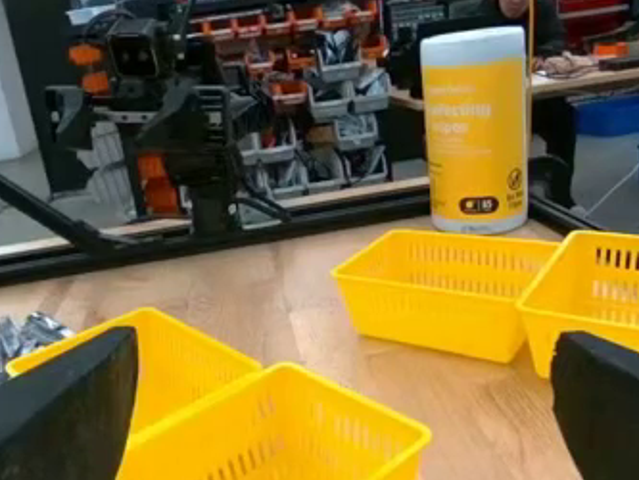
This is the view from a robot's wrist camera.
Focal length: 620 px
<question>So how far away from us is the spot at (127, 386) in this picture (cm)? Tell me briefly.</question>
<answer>Roughly 10.0 centimeters.</answer>
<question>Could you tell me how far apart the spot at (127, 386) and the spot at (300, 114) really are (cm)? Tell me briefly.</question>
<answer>The distance is about 225.2 centimeters.</answer>
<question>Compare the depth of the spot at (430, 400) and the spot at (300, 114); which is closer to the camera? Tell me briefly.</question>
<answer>the spot at (430, 400)</answer>
